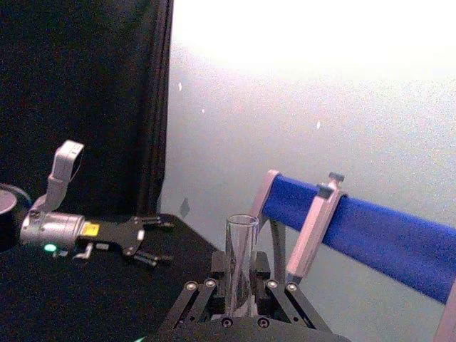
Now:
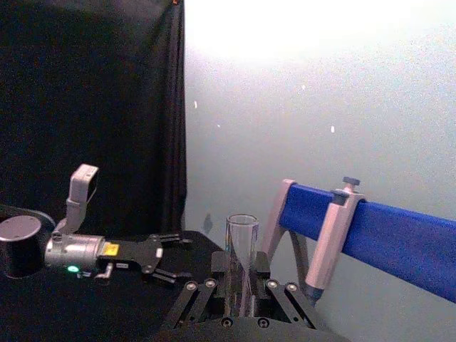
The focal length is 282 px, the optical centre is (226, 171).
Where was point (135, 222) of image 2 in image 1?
[110, 203]
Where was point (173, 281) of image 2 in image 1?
[154, 263]
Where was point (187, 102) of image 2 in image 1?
[171, 84]
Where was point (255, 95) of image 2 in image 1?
[243, 83]
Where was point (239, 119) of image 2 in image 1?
[225, 106]
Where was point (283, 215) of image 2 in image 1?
[267, 205]
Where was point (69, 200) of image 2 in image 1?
[51, 177]
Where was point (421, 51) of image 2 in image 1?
[408, 58]
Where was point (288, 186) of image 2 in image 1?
[273, 177]
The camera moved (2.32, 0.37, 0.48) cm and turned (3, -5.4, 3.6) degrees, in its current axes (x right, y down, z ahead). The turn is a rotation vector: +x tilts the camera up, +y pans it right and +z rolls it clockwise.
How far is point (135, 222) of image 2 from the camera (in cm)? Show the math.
Same point in image 1: (110, 203)
Lens distortion: small
Without the rotation = (110, 203) rotated by (-3, 5.4, -3.6) degrees = (142, 223)
Disparity in x = 142 − 135 = 7 px, too small to triangulate
Depth ≈ 108.5 cm
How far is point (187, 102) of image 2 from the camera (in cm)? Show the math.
Same point in image 1: (171, 84)
Lens distortion: small
Without the rotation = (171, 84) rotated by (-3, 5.4, -3.6) degrees = (194, 104)
Disparity in x = 194 − 187 = 7 px, too small to triangulate
Depth ≈ 108.3 cm
